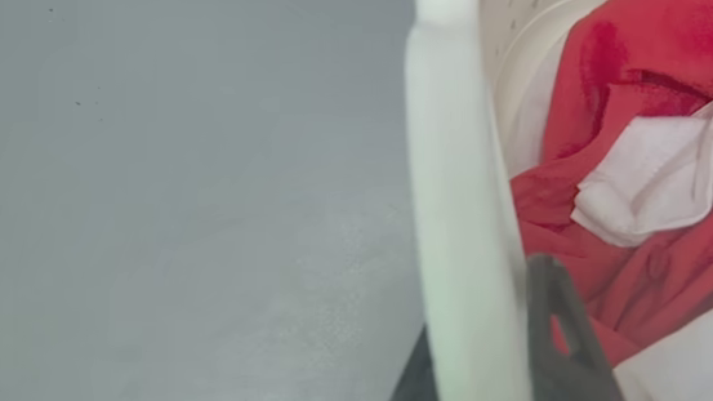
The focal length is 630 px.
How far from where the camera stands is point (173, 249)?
1.485 feet

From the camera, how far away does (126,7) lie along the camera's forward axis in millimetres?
471

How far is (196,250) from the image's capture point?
1.470 feet

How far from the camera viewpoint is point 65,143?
470 millimetres

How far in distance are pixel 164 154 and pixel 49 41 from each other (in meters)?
0.103

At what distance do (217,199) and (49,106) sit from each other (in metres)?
0.123

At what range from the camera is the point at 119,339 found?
1.468ft

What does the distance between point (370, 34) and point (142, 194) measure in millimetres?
183

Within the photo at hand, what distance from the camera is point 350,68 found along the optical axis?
451 mm

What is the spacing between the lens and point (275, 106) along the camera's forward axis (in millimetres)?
455

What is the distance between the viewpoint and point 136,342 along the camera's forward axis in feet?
1.451

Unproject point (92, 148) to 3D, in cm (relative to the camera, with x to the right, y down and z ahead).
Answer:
(-16.6, -3.3, 46.8)

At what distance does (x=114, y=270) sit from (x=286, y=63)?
0.175 m

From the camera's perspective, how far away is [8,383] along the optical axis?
1.514 feet

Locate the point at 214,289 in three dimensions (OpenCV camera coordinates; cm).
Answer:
(-8.6, 5.6, 43.1)

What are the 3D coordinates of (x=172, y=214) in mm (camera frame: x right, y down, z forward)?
(-116, 10, 456)
